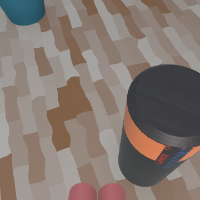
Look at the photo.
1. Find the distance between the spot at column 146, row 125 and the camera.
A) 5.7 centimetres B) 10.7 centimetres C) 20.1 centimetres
B)
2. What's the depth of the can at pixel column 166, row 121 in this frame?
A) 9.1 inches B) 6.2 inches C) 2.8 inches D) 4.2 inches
D)
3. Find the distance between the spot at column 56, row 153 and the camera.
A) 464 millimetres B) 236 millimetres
B)
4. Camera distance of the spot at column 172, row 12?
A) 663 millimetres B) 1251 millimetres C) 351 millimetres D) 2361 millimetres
C)
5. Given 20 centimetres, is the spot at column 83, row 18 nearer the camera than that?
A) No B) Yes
A)
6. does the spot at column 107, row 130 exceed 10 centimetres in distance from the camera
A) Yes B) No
A)
